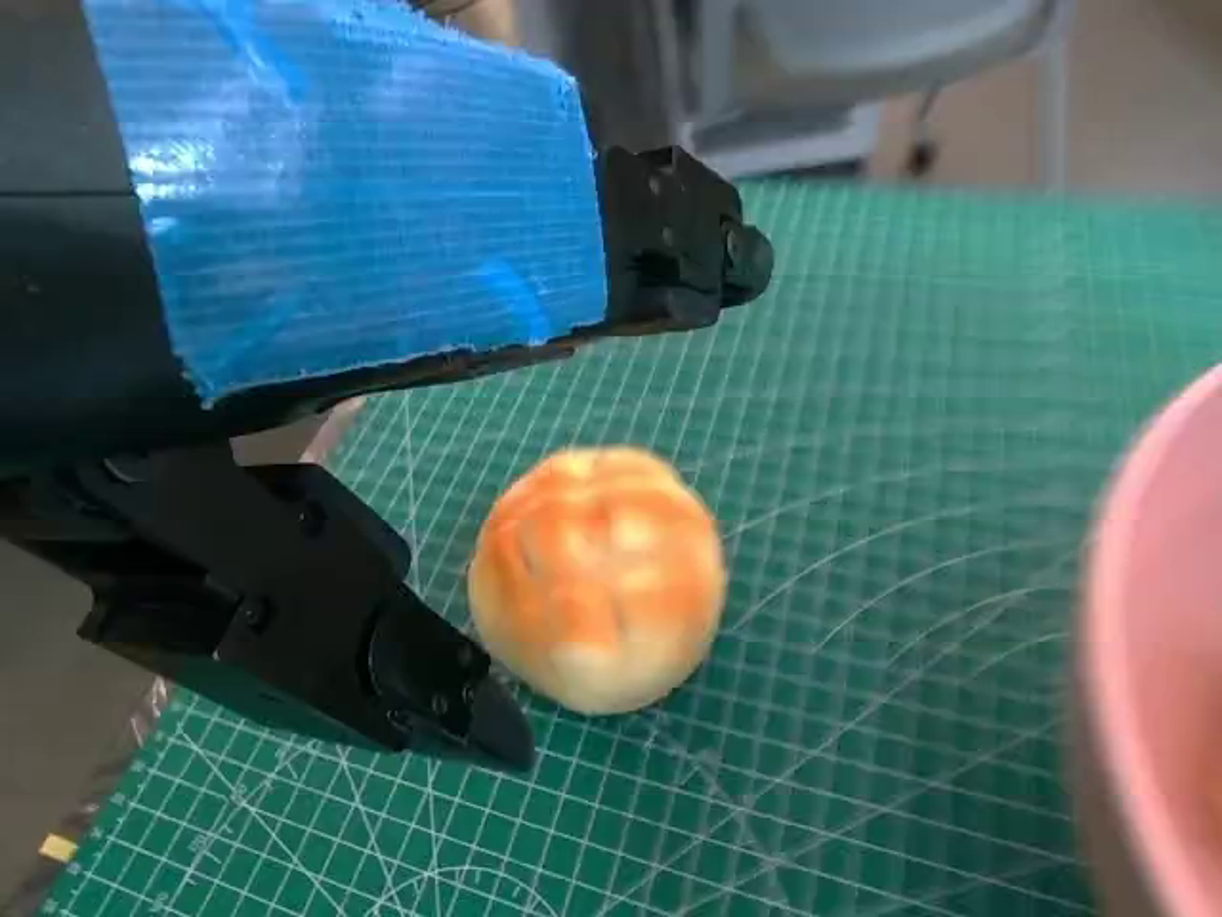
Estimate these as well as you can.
Edge to edge, the round bread roll spans 7.6 cm.
As for the round bread roll and the bowl, the farther away is the round bread roll.
